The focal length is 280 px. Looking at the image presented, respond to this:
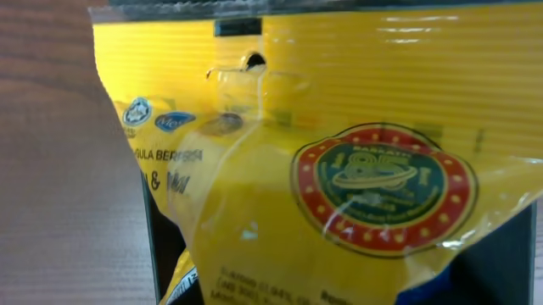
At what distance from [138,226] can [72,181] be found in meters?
0.057

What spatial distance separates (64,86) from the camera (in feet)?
0.624

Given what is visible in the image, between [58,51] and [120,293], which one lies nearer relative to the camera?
[58,51]

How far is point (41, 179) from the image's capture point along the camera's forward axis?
19.5cm

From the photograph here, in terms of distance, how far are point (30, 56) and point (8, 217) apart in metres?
0.116

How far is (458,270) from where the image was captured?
0.190 m

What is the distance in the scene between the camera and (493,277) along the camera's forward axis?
16.4cm

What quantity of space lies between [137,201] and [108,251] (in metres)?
0.045

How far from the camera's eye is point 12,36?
18.4 centimetres

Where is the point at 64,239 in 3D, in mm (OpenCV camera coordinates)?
(-155, 64, 201)

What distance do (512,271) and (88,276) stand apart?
279mm

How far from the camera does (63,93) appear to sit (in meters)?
0.190

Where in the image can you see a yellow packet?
(340, 169)

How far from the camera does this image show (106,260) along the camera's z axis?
0.205m

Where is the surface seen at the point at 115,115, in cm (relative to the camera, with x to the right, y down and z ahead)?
(-11.3, -2.6, 19.5)

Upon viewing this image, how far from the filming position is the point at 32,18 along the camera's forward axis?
184 mm
